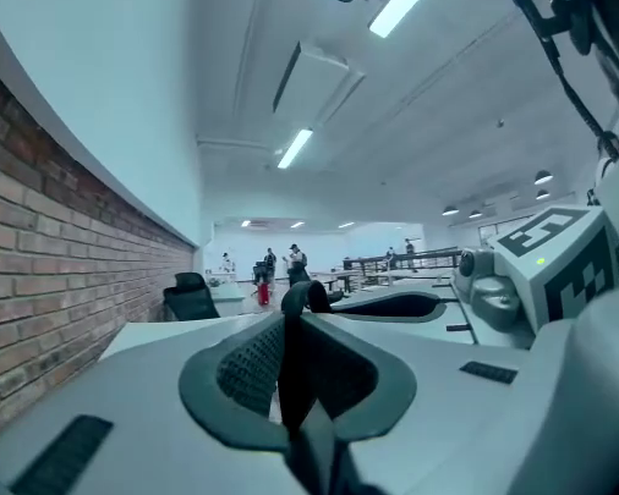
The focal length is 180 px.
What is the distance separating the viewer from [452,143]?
263.7 centimetres

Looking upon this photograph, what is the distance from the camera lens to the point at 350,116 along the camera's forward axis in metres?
2.12

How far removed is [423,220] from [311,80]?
4091mm

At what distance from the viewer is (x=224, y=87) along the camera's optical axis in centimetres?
142.7

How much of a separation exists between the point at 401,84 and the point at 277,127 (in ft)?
5.66

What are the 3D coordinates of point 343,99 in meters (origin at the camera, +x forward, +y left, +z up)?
(1.655, -0.408, 1.617)

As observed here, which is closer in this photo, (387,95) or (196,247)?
(387,95)

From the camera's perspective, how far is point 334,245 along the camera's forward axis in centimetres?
449.5

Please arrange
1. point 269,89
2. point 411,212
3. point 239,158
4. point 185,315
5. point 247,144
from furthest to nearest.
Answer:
point 411,212 → point 239,158 → point 247,144 → point 269,89 → point 185,315

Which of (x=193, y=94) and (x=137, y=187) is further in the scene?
(x=193, y=94)

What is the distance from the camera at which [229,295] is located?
1.81 metres

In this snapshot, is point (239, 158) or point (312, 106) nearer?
point (312, 106)

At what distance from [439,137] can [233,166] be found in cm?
378.3

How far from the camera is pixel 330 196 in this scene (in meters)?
3.81

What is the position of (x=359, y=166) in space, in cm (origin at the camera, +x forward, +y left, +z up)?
(347.3, -102.7, 161.2)

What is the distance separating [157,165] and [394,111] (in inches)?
109.78

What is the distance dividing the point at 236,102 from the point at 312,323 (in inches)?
97.29

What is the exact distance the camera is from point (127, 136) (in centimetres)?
43.5

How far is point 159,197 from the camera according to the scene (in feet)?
2.98

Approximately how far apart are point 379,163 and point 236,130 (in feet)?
8.95

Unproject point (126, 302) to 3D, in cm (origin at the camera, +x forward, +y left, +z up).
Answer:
(72.4, 97.8, -33.5)

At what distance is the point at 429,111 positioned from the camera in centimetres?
198.6

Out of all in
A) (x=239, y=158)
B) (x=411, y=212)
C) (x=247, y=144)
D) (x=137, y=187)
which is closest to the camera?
(x=137, y=187)
